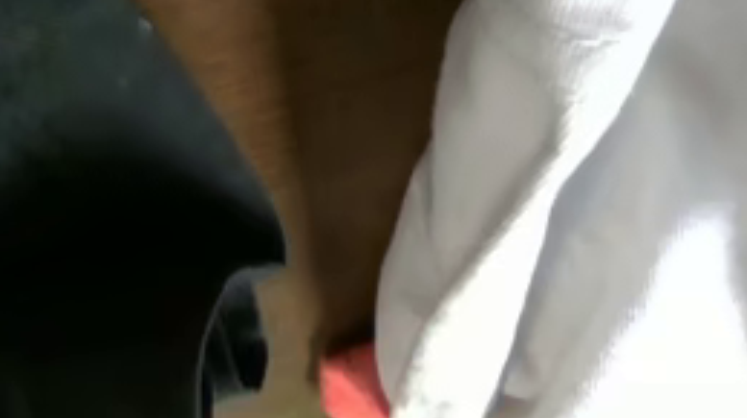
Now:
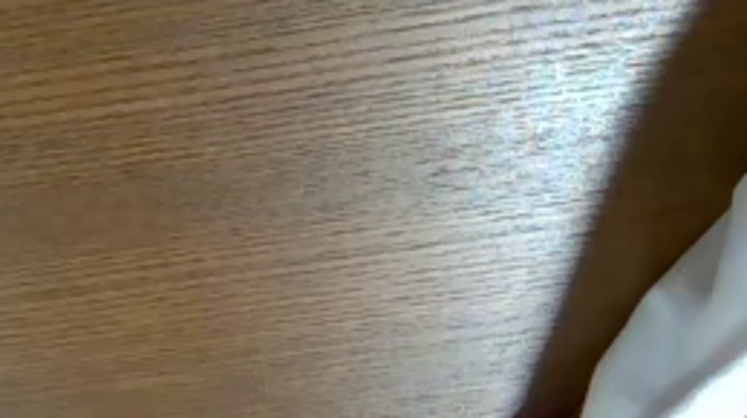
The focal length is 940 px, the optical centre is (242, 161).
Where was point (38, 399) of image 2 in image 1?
out of view
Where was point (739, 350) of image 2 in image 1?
[458, 284]
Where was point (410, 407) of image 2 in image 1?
hidden
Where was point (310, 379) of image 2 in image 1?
hidden
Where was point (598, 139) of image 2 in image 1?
[227, 0]
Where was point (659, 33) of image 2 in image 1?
out of view
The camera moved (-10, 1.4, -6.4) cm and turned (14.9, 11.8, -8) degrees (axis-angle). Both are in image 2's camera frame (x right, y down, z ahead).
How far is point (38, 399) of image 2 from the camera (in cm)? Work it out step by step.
Same point in image 1: out of view, so can't triangulate
Depth ~ 22.4 cm
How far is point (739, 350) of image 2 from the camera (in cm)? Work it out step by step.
Same point in image 1: (458, 284)
Lens distortion: small
Corrected for the turn = (458, 284) rotated by (-14.9, -11.8, 8) degrees = (231, 559)
Shift in x = 231 - 739 = -508 px
Pixels from centre = 231 - 242 = -11 px
Depth = (focal length * move right - pixels from centre * move ahead) / shift = (940 * (-10) - (-11) * (-6.4)) / (-508) = (-9400 - 70.4) / (-508) = -9470.4 / (-508) = 18.6 cm
